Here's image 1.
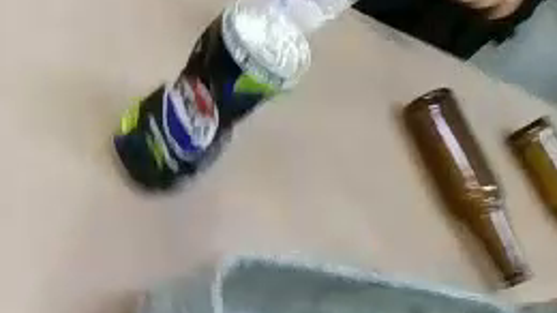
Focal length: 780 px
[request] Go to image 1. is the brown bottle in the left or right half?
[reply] Right
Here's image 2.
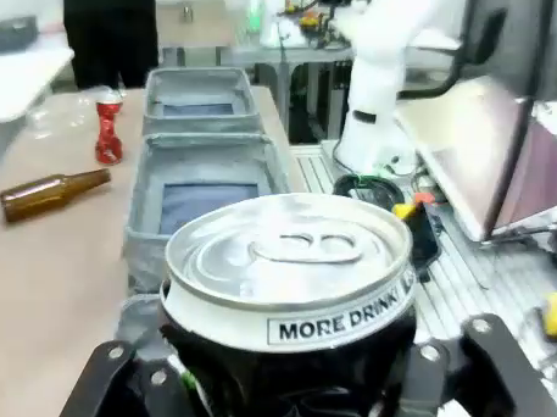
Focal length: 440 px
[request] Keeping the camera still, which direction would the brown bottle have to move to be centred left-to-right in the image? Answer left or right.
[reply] Right
